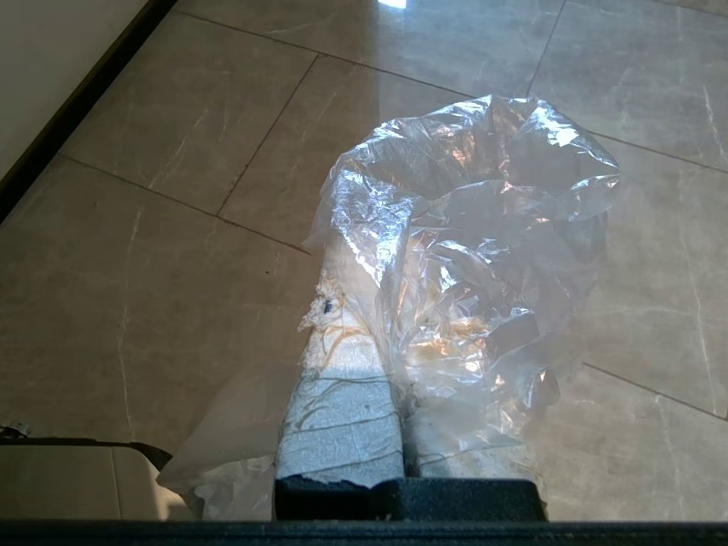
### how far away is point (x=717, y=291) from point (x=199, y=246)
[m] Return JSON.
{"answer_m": 0.802}

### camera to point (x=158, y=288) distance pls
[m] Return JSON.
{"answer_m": 0.763}

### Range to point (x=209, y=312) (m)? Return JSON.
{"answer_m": 0.746}

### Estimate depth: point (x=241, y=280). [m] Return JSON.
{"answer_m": 0.766}

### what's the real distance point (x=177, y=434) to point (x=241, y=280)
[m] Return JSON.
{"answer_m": 0.248}

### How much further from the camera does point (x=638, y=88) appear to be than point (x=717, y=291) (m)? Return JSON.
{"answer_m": 0.157}

